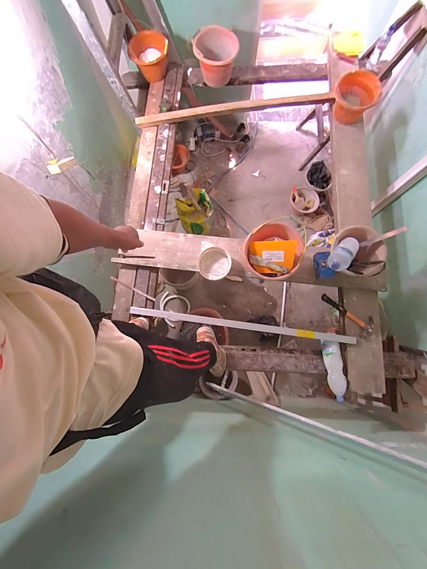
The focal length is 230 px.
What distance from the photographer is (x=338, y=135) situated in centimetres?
146.9

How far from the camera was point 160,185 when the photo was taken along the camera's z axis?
4.712ft

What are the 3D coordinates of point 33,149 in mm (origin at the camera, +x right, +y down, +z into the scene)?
(-848, -639, 1106)

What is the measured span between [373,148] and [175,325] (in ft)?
7.094

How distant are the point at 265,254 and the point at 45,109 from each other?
1327 millimetres

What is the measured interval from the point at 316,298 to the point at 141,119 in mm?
1891

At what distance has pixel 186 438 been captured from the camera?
1014 mm

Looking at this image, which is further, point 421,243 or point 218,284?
point 218,284

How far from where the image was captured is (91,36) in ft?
3.912

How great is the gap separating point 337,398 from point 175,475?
858 mm

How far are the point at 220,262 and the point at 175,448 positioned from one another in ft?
2.859

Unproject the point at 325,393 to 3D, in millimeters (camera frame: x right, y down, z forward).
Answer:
(888, 872, 1869)

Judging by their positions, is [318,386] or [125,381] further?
[318,386]

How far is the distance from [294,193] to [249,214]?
0.440m

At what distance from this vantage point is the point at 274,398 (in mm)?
1671

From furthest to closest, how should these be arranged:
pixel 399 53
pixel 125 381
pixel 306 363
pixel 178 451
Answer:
pixel 399 53, pixel 306 363, pixel 178 451, pixel 125 381

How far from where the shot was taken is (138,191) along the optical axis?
1.425m

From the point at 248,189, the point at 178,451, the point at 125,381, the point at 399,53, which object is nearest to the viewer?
the point at 125,381

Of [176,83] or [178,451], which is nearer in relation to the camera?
[178,451]

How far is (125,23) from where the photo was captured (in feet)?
4.528

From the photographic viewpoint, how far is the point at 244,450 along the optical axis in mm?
988

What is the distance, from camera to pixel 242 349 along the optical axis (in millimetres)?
1307

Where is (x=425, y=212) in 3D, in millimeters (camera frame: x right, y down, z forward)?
(1203, -409, 1333)
